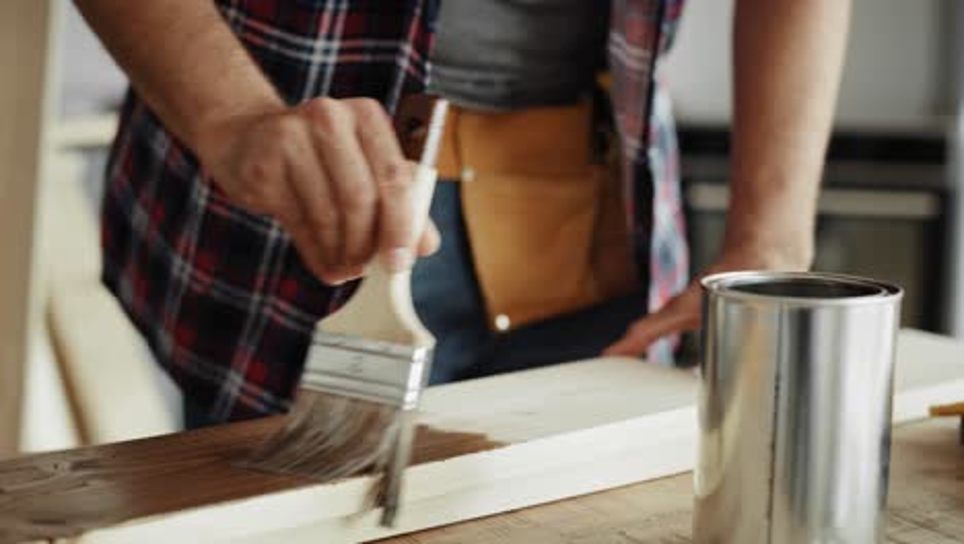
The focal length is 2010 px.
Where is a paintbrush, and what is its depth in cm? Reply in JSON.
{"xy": [365, 359], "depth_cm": 103.3}
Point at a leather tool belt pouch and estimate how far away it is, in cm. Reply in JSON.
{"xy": [538, 211], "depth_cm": 156.1}
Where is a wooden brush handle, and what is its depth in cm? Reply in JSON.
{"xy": [388, 291], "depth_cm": 105.4}
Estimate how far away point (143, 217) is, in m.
1.548
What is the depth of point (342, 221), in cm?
106.9
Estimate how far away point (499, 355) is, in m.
1.558
